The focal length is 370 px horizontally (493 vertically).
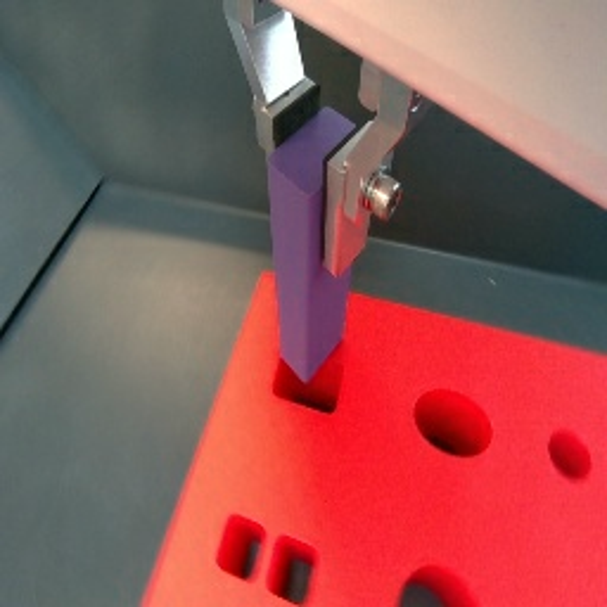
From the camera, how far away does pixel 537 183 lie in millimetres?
251

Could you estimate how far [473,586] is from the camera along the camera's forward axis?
0.502 ft

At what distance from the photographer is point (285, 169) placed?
0.418 ft

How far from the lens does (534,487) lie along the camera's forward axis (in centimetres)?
16.8

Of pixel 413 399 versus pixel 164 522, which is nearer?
pixel 413 399

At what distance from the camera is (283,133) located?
0.428ft

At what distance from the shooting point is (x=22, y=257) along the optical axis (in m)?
0.315

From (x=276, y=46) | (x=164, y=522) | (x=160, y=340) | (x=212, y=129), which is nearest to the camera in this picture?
(x=276, y=46)

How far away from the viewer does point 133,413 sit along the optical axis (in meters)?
0.258

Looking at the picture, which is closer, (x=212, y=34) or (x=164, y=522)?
(x=164, y=522)

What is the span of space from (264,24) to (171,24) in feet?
0.654

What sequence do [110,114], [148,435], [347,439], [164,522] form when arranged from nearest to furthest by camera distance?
[347,439] → [164,522] → [148,435] → [110,114]

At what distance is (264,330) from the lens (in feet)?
0.720

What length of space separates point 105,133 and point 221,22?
152 millimetres

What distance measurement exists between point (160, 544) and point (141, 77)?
0.871 ft

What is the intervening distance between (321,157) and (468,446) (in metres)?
0.152

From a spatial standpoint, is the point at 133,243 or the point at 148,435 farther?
the point at 133,243

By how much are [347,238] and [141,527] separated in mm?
187

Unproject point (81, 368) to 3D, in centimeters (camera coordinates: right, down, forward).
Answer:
(-16.2, 3.7, 27.7)

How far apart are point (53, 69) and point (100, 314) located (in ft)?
0.565

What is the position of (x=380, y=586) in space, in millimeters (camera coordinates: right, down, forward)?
(36, 91, 156)

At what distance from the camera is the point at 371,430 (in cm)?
18.7

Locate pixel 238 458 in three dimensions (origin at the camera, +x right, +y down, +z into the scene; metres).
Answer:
(-0.030, 0.059, 0.187)
